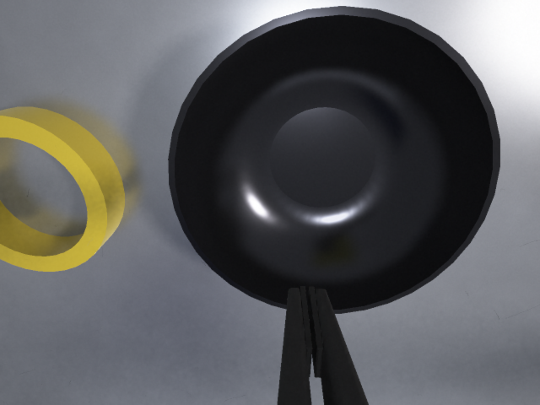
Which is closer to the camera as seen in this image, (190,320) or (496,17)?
(496,17)

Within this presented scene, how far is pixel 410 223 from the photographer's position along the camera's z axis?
0.20 metres

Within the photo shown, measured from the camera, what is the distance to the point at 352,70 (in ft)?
0.59

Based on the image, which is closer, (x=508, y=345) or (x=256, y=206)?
(x=256, y=206)

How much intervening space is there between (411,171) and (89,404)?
13.19 inches

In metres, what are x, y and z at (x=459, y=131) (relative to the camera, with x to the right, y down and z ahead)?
(0.090, -0.034, 0.171)

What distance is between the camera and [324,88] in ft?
0.62

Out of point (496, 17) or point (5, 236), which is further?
point (5, 236)

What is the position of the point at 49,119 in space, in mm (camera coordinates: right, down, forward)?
(-122, -46, 199)

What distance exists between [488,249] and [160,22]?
23.5 cm

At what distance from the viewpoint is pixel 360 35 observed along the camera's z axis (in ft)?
0.51

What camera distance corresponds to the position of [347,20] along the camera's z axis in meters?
0.14

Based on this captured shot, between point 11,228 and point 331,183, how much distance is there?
20.8 centimetres

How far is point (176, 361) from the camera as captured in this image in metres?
0.29

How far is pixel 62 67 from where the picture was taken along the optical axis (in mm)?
198

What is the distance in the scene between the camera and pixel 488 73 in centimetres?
18.6

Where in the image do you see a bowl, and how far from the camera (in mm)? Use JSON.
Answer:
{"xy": [334, 158], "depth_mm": 206}

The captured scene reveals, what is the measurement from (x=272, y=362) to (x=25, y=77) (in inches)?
10.03
